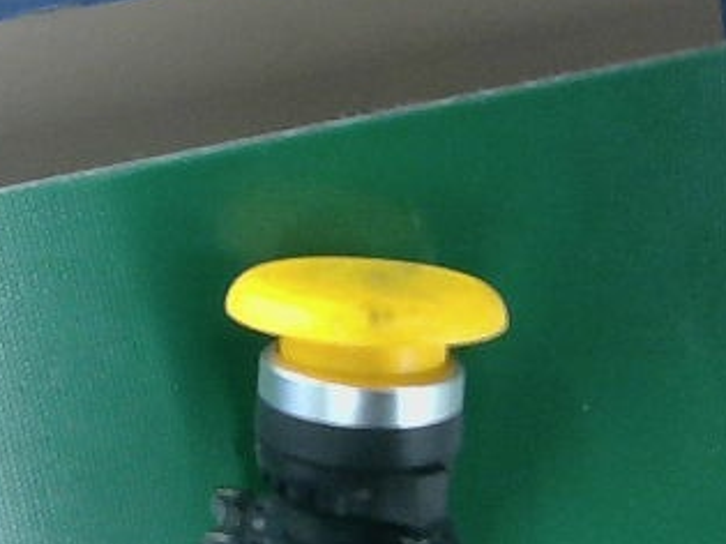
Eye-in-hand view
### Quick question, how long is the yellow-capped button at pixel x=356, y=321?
Around 4.2 centimetres.

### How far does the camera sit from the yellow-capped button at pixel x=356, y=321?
Around 15.2 centimetres.

